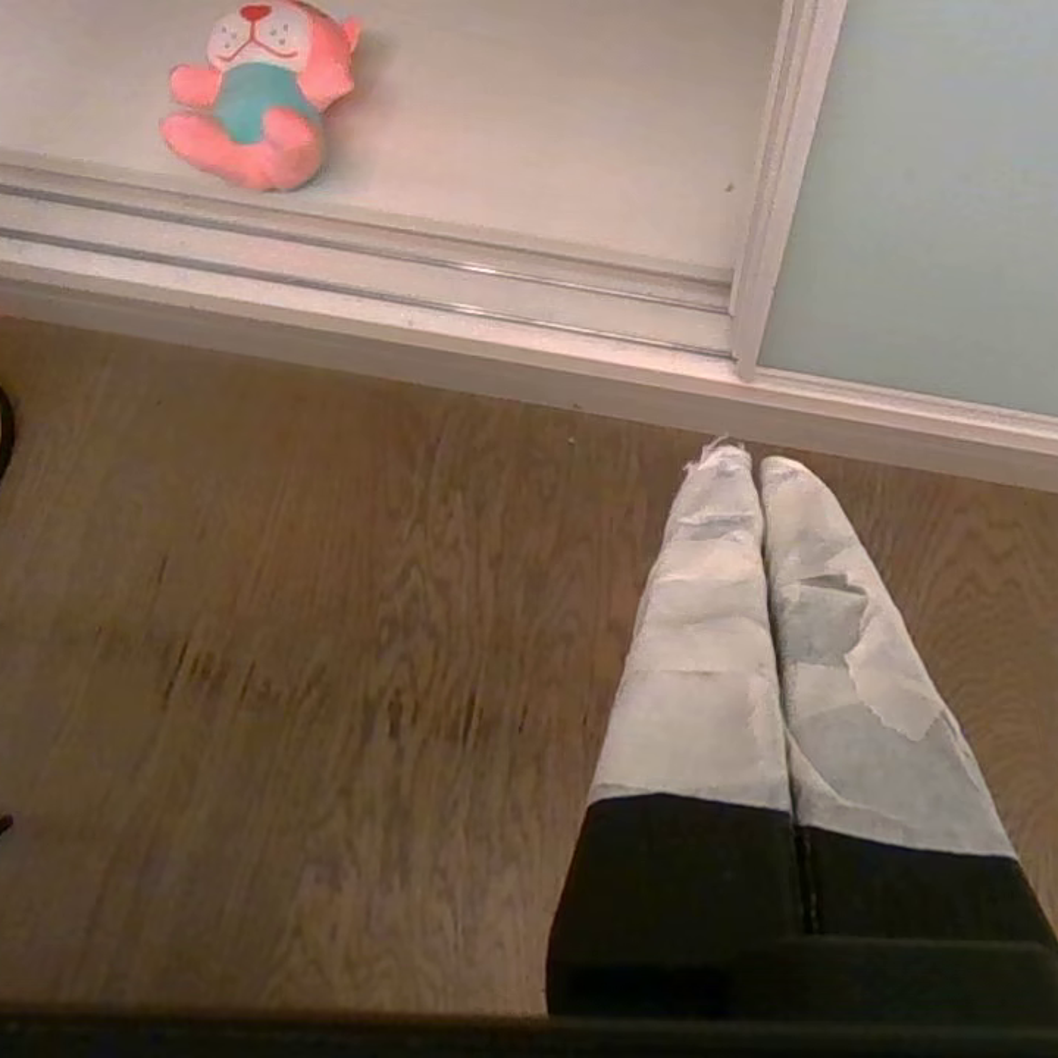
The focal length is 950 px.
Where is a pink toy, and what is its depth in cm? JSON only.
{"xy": [278, 75], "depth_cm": 74.5}
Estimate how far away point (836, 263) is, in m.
0.62
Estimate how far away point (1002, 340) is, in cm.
66.5
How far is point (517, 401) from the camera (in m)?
0.82
